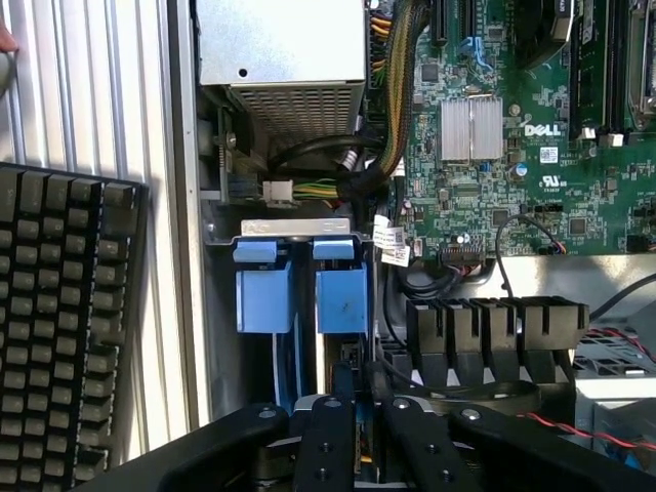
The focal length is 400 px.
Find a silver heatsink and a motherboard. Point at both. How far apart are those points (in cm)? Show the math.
Silver heatsink: pixel (473, 122), depth ≈ 28.9 cm
Motherboard: pixel (531, 125), depth ≈ 29.6 cm
Offset across the image ≈ 4.6 cm
Depth offset = 29.6 - 28.9 = 0.7 cm
Distance = √(offset across the image² + depth offset²) = √(4.6² + 0.7²) = 4.7 cm
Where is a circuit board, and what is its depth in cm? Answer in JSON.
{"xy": [588, 190], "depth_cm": 29.9}
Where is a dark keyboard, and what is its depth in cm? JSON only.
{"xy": [72, 228], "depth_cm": 29.4}
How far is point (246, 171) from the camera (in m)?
0.21
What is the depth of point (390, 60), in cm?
21.5
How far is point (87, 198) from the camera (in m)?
0.29
